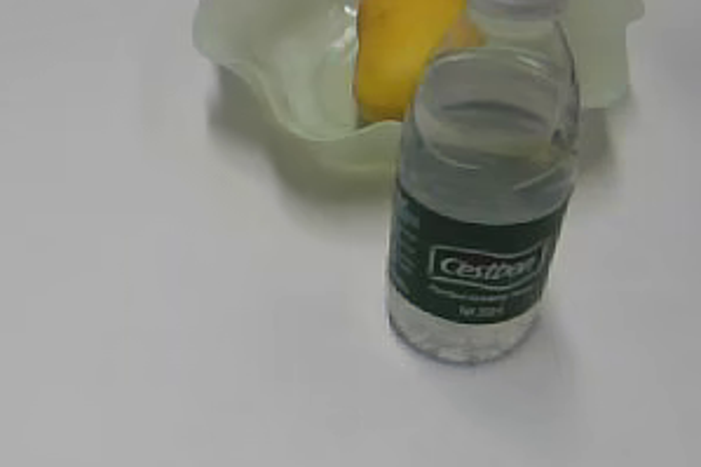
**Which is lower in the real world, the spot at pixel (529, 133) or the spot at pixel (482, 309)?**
spot at pixel (482, 309)

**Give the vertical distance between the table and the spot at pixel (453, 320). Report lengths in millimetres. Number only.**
25

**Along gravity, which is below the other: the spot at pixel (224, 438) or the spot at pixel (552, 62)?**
spot at pixel (224, 438)

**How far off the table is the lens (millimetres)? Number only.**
354

